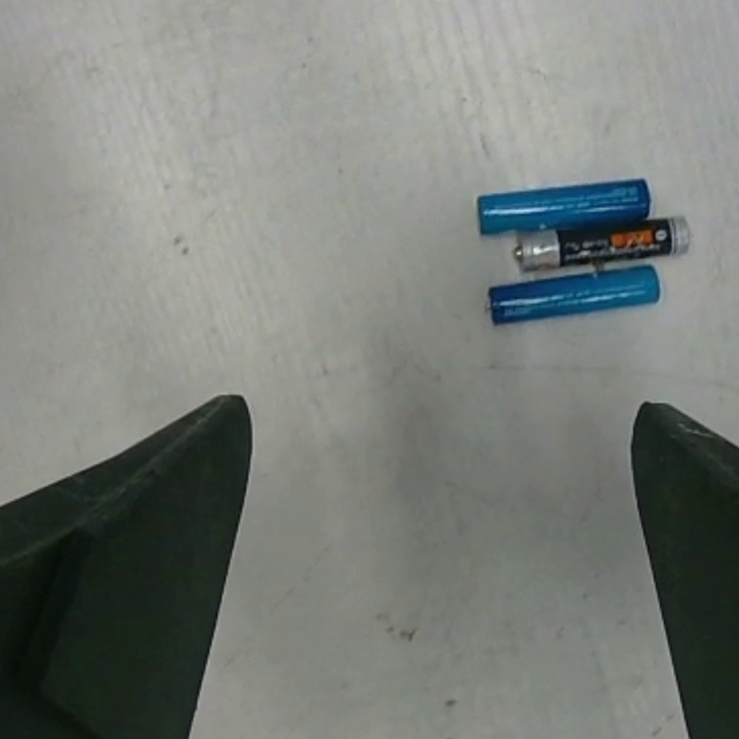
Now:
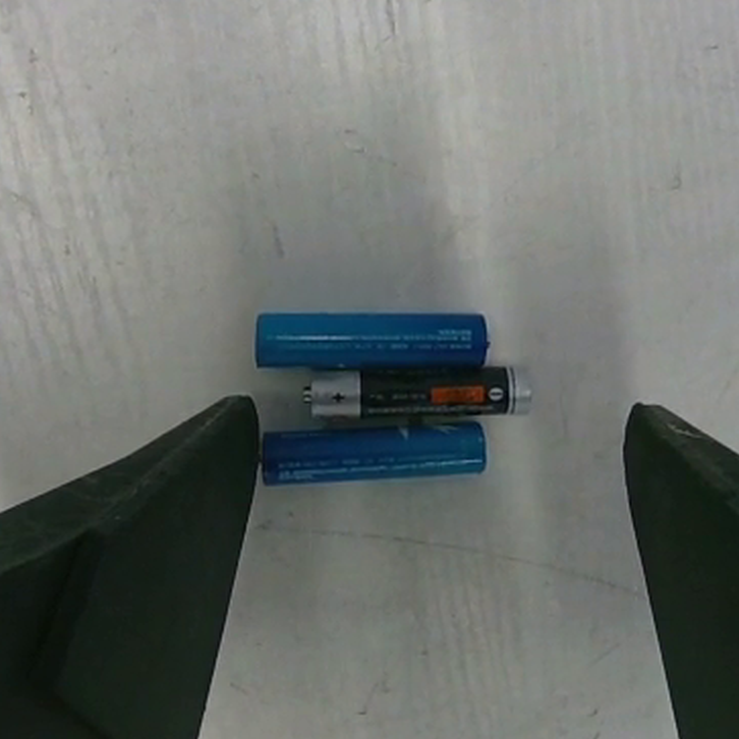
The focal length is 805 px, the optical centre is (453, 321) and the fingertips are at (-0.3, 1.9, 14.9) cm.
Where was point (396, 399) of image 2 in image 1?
[586, 246]
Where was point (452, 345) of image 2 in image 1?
[623, 199]
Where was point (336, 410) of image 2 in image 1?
[542, 260]
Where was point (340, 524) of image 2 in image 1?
[551, 353]
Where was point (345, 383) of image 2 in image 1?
[546, 240]
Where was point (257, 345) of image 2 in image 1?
[479, 218]
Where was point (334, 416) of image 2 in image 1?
[541, 265]
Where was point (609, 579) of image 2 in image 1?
out of view
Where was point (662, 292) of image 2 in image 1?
out of view
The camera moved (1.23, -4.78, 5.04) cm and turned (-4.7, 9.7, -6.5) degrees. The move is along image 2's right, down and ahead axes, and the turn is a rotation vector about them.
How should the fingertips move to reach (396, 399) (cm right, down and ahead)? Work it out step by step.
Match in image 1: (586, 246)
Lens distortion: small
With the camera's turn undone = (586, 246) rotated by (4.7, -9.7, 6.5) degrees = (461, 188)
Shift in y = 188 - 399 = -211 px
Pixels from centre = 188 - 321 = -133 px
Depth = (focal length · move down - pixels from centre · move ahead) / shift = (805 · (-4.78) - (-133) · 5.04) / (-211) = (-3847.9 - (-670.32)) / (-211) = -3177.58 / (-211) = 15.1 cm
Right of the camera = (x - centre x) · depth / focal length = (396 - 453) · 15.1 / 805 = -1.1 cm
Down from the camera = (y - centre y) · depth / focal length = (399 - 321) · 15.1 / 805 = 1.5 cm
Offset = (right, down, depth) - fingertips = (-1.1, 1.5, 15.1) - (-0.3, 1.9, 14.9) = (-0.8, -0.4, 0.2) cm
Would the fingertips close on that exact spot? yes
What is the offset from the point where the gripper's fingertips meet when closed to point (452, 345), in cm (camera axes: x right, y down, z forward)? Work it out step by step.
Match in image 1: (623, 199)
Lens distortion: small
With the camera's turn undone = (623, 199) rotated by (4.7, -9.7, 6.5) degrees = (502, 146)
Shift in y = 146 - 345 = -199 px
Pixels from centre = 146 - 321 = -175 px
Depth = (focal length · move down - pixels from centre · move ahead) / shift = (805 · (-4.78) - (-175) · 5.04) / (-199) = (-3847.9 - (-882)) / (-199) = -2965.9 / (-199) = 14.9 cm
Right of the camera = (x - centre x) · depth / focal length = (452 - 453) · 14.9 / 805 = 0.0 cm
Down from the camera = (y - centre y) · depth / focal length = (345 - 321) · 14.9 / 805 = 0.4 cm
Offset = (right, down, depth) - fingertips = (0.0, 0.4, 14.9) - (-0.3, 1.9, 14.9) = (0.3, -1.5, 0.0) cm
Would the fingertips close on that exact spot? maybe
